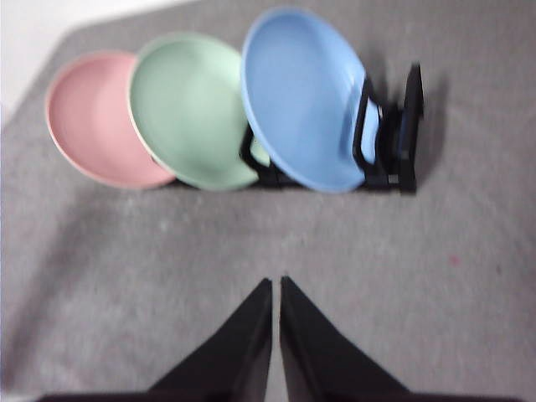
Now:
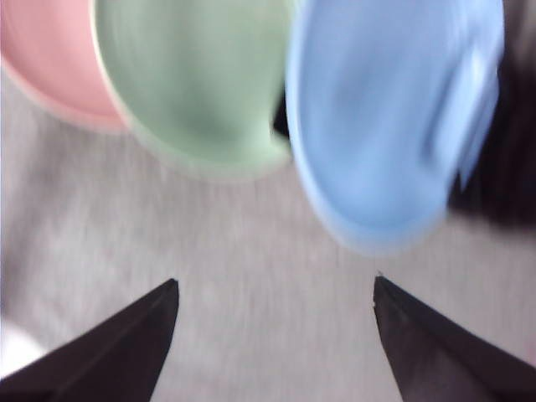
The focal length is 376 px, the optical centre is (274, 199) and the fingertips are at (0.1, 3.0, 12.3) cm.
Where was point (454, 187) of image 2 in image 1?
[368, 167]
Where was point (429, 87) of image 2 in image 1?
[336, 119]
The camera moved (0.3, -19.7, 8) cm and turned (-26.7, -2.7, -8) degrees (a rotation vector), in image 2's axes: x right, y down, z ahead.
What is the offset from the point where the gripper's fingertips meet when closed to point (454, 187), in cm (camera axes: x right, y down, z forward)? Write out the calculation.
Same point in image 1: (368, 167)
Lens distortion: small
Without the rotation = (368, 167) rotated by (26.7, 2.7, 8) degrees = (422, -15)
Shift in y = -15 - 187 = -202 px
Pixels from centre = -15 - 199 = -214 px
Depth = (focal length × move down - pixels from centre × move ahead) / shift = (376 × (-19.7) - (-214) × 8) / (-202) = (-7407.2 - (-1712)) / (-202) = -5695.2 / (-202) = 28.2 cm
Right of the camera ≈ 13.3 cm
Down from the camera ≈ -0.9 cm
Offset = (right, down, depth) - fingertips = (13.3, -0.9, 28.2) - (0.1, 3.0, 12.3) = (13.2, -3.9, 15.9) cm
Would the fingertips close on that exact spot? no
